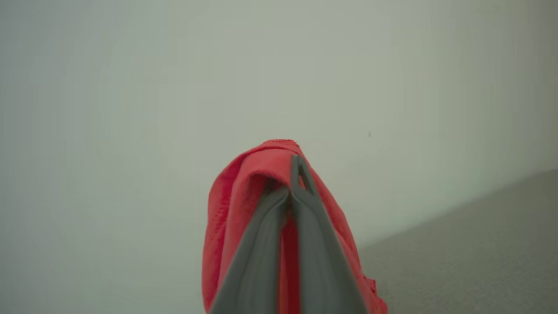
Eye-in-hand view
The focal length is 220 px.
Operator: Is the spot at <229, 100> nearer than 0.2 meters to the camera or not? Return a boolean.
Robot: false
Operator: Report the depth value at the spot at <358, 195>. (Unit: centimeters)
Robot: 49.8
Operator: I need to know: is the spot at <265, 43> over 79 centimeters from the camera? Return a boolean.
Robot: false
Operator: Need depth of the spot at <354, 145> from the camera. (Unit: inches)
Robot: 18.3
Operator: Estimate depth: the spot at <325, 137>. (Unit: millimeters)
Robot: 446
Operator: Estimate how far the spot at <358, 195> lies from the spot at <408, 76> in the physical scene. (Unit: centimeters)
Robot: 27.3
